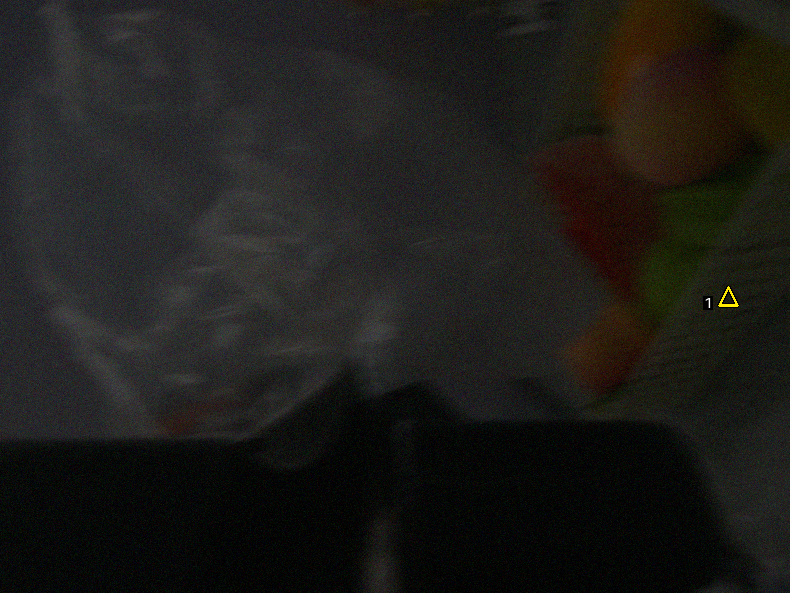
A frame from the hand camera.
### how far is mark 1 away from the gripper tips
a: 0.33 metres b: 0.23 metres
b

